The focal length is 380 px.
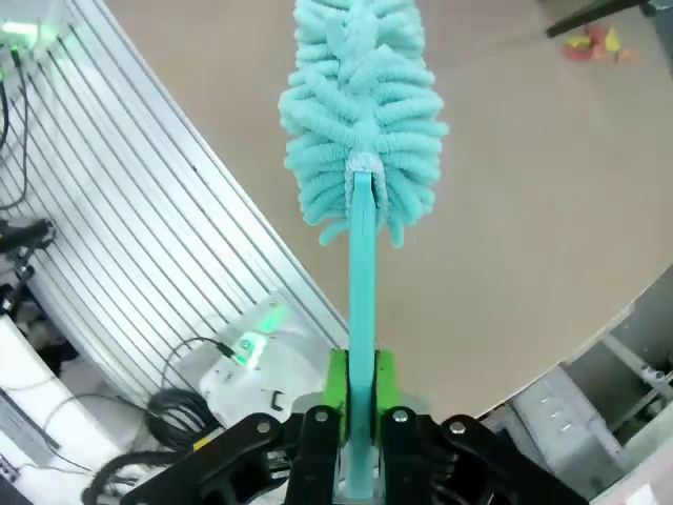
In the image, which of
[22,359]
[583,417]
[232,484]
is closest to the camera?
[232,484]

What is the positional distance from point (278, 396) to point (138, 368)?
0.940ft

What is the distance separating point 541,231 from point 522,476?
0.37 meters

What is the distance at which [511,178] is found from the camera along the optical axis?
0.37 metres

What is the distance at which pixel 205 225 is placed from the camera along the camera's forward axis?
546 millimetres

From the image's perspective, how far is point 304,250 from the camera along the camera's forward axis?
0.41m

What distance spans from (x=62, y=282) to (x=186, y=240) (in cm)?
28.2

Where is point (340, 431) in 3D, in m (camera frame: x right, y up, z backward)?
(0.004, -0.047, -0.100)

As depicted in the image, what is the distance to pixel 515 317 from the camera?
417mm

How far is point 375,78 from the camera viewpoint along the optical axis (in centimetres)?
12.9

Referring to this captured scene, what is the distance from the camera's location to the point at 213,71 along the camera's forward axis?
0.36 m

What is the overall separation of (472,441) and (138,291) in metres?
0.61

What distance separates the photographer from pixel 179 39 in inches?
13.79

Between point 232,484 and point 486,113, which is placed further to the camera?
point 486,113

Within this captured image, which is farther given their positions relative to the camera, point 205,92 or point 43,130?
point 43,130

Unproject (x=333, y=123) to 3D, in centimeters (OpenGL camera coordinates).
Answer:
(0.3, 5.0, -13.3)

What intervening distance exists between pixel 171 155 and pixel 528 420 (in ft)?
4.79

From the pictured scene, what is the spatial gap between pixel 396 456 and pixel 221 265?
0.51m

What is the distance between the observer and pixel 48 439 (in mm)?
596

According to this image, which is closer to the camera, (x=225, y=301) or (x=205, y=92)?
(x=205, y=92)

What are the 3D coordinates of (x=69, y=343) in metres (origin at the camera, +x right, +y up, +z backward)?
(-0.514, -0.161, -0.638)

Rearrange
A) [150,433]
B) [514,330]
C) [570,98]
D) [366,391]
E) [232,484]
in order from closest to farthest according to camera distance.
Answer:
1. [232,484]
2. [366,391]
3. [570,98]
4. [514,330]
5. [150,433]

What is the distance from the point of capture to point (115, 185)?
20.88 inches
